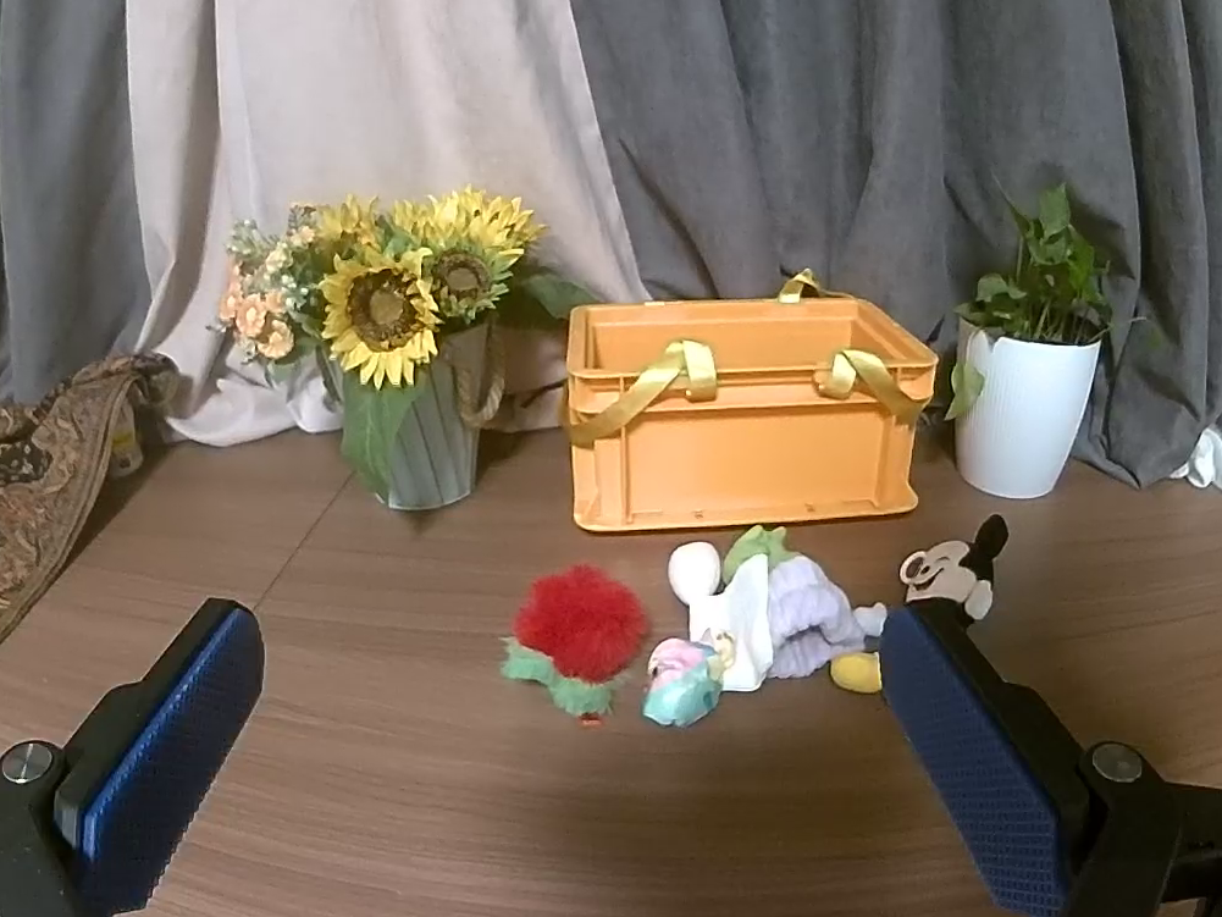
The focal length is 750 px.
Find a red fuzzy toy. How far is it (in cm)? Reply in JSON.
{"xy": [580, 622], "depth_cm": 42.0}
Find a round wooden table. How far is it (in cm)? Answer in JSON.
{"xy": [459, 845], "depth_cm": 33.2}
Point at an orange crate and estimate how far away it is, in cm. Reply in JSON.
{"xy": [737, 436], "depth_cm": 57.1}
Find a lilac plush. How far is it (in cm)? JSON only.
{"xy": [786, 616], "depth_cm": 42.0}
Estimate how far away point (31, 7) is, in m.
0.588
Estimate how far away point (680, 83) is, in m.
0.633
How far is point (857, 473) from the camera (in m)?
0.584
